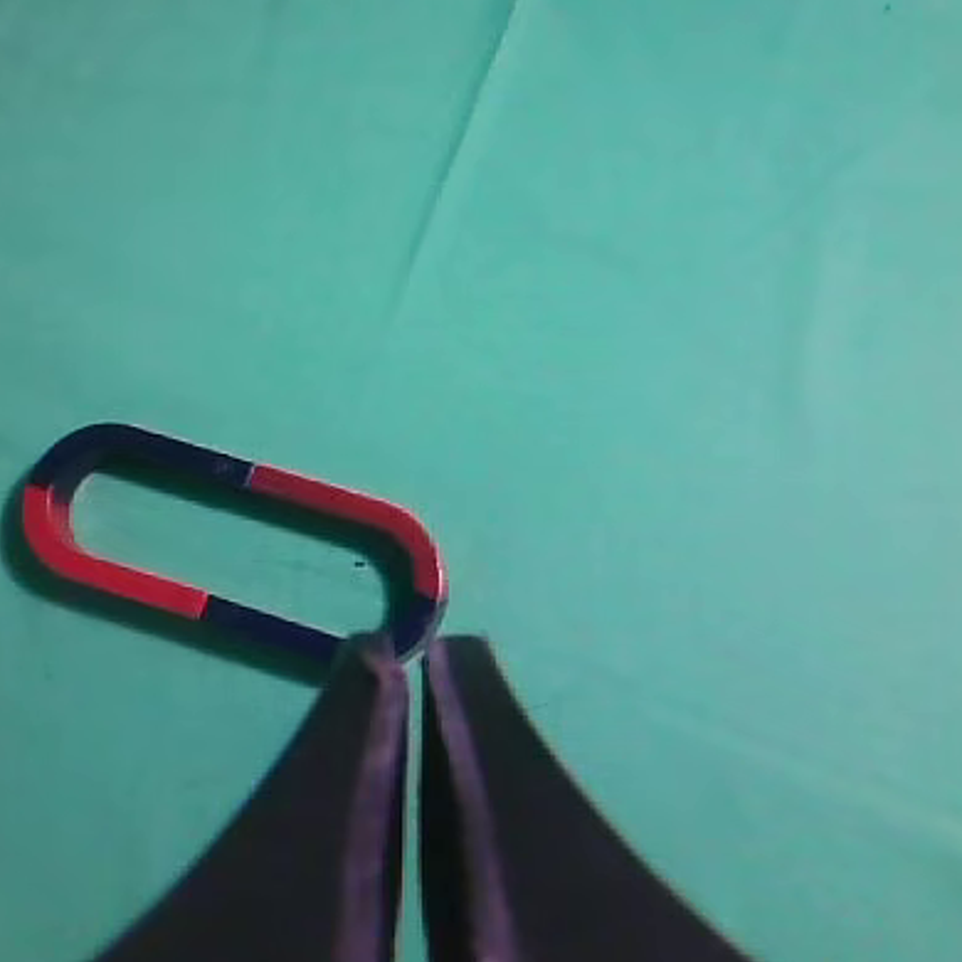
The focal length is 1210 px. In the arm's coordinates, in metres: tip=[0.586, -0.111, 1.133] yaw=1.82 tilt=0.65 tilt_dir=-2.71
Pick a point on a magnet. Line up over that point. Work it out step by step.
Magnet: at (403, 553)
Where the gripper would land: (512, 621)
Error right in the picture ≈ -0.043 m
Error up in the picture ≈ 0.026 m
Picture right, in the arm's axes = (cos(yaw), sin(yaw)) = (cos(1.82), sin(1.82)) = (-0.247, 0.969)
Picture up, in the arm's axes = (-sin(yaw), cos(yaw)) = (-0.969, -0.247)
Move = error right · picture right + error up · picture up = -0.043 · (-0.247, 0.969) + 0.026 · (-0.969, -0.247) = (-0.015, -0.048) m
New position = tip + move = (0.586, -0.111) + (-0.015, -0.048) = (0.571, -0.159) m
Length of the move = √((-0.015)² + (-0.048)²) = 0.050 m
Lined up before the move (within 0.02 m)? 0.050 ≥ 0.02, so no
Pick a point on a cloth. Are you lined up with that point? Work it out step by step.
Cloth: at (484, 109)
Where the gripper would land: (512, 621)
Error right in the picture ≈ -0.007 m
Error up in the picture ≈ 0.224 m
Picture right, in the arm's axes = (cos(yaw), sin(yaw)) = (cos(1.82), sin(1.82)) = (-0.247, 0.969)
Picture up, in the arm's axes = (-sin(yaw), cos(yaw)) = (-0.969, -0.247)
Move = error right · picture right + error up · picture up = -0.007 · (-0.247, 0.969) + 0.224 · (-0.969, -0.247) = (-0.215, -0.062) m
New position = tip + move = (0.586, -0.111) + (-0.215, -0.062) = (0.371, -0.173) m
Length of the move = √((-0.215)² + (-0.062)²) = 0.224 m
Lined up (within 0.02 m)? 0.224 ≥ 0.02, so no
